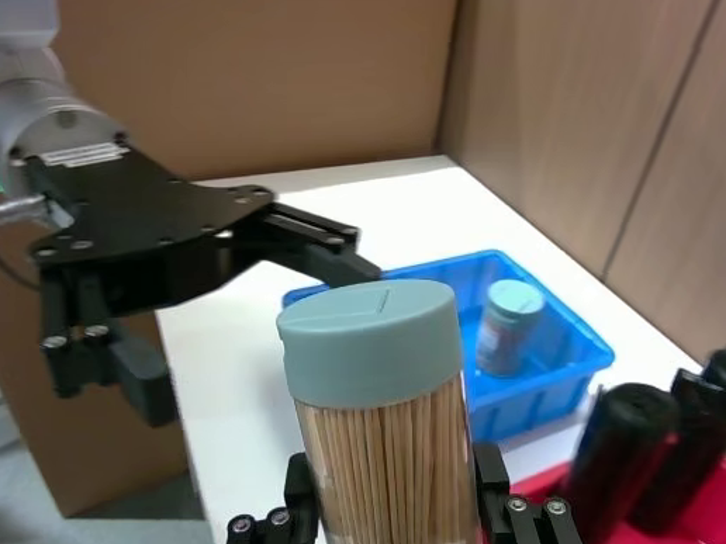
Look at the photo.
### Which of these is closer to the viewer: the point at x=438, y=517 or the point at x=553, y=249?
point at x=438, y=517

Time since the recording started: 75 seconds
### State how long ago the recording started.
75 seconds

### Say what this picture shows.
A gripper holds a container of thin wooden sticks with a pale blue-green lid above a white table, with another robot gripper and a blue basket nearby.

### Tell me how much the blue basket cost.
Can't tell from the photo.

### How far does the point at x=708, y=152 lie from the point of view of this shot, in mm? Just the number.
514

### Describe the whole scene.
A clear container of thin wooden sticks with a pale blue-green lid is held between gripper fingers in the foreground, while a black robot gripper reaches in from the left. Behind them, a blue plastic basket on a white table holds a similar-lidded container. Dark cylindrical objects and something red are at the lower right, and brown panels stand around the table.

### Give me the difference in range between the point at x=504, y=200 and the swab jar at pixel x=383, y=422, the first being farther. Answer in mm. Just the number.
682

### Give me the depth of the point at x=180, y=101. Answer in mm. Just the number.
724

